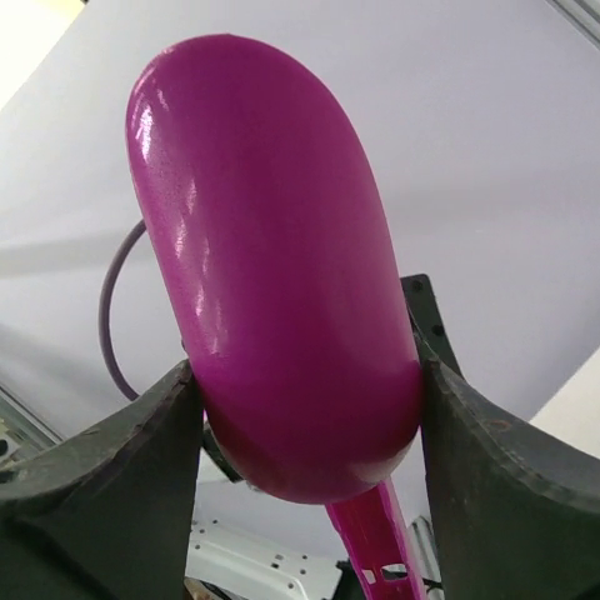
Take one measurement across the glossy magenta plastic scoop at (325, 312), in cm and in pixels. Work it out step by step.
Physical size ~ 5.4 cm
Edge pixels: (188, 355), (403, 288)
Size in pixels = sqrt((403 - 188)**2 + (355 - 288)**2) = 225 px
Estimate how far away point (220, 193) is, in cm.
11.2
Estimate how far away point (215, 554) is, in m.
0.571
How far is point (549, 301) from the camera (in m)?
0.833
